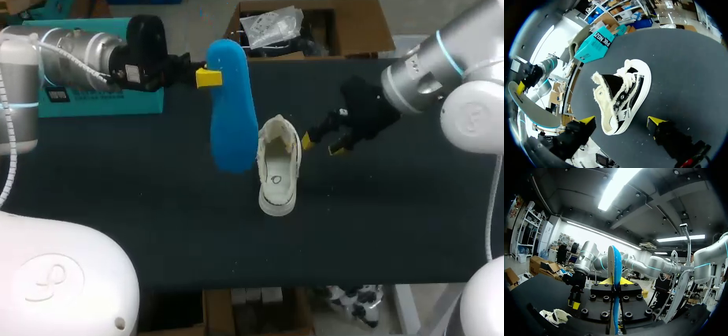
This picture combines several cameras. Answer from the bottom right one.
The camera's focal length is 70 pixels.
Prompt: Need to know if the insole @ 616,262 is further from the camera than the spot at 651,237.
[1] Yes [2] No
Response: 2

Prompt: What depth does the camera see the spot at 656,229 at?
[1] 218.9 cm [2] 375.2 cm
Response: 2

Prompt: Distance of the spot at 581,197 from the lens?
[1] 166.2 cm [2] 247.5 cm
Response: 2

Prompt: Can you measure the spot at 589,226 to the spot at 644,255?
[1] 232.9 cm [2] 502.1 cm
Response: 2

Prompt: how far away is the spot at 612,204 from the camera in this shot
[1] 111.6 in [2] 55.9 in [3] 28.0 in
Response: 1

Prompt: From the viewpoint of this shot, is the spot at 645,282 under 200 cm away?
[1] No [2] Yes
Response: 1

